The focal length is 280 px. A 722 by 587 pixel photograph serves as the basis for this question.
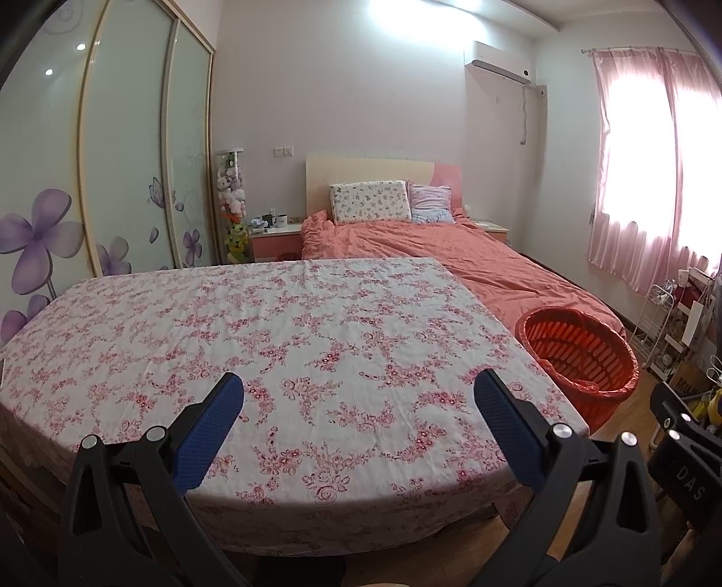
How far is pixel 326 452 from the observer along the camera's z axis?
230 mm

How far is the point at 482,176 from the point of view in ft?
8.563

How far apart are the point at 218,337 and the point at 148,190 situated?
144.6 cm

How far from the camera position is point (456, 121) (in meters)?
2.303

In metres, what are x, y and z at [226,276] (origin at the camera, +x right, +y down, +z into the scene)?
(-0.317, -0.045, 0.610)

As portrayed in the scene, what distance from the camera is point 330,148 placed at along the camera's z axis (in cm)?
225.3

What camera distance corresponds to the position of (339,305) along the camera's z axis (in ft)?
1.614

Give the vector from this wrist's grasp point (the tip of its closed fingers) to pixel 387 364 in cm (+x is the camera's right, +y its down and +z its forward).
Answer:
(3.6, 5.5, 22.1)

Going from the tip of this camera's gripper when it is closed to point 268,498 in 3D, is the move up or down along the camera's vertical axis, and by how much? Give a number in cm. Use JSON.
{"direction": "down", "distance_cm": 13.6}

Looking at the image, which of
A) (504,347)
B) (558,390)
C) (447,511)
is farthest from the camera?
(504,347)

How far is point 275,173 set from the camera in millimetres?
2260

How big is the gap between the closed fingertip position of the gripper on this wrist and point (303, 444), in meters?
0.161

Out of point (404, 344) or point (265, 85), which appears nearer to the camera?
point (404, 344)

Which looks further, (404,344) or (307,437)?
(404,344)

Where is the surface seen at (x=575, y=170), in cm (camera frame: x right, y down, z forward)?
(228.1, -131.4, 206.4)

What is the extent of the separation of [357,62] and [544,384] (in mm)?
2794

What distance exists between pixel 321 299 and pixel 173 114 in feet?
6.064

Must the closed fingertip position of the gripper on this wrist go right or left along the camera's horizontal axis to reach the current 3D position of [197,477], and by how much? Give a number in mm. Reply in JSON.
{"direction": "left", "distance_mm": 54}

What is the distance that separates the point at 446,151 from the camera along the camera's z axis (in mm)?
2436

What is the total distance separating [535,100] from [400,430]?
3830 mm

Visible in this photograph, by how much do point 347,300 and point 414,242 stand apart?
1.454 metres

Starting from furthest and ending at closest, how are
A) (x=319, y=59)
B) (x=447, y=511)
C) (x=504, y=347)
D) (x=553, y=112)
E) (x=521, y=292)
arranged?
(x=553, y=112), (x=319, y=59), (x=521, y=292), (x=504, y=347), (x=447, y=511)

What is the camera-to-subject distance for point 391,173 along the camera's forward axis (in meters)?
2.360

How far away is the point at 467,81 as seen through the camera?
6.919 feet

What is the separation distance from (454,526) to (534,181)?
358.1 cm

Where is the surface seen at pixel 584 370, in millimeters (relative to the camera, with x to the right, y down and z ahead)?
(514, 172, 467)

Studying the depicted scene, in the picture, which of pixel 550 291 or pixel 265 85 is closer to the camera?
pixel 550 291
